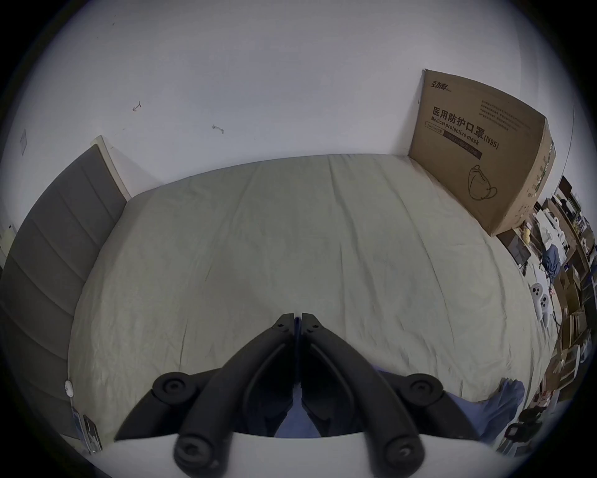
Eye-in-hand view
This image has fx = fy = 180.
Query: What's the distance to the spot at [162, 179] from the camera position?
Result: 64.5 centimetres
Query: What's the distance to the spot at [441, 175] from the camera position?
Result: 59.1 centimetres
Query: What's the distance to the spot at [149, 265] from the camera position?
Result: 34.3 centimetres
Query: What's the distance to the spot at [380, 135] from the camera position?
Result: 68.0 centimetres
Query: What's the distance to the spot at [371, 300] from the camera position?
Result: 28.4 centimetres
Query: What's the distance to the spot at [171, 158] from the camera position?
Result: 59.3 centimetres
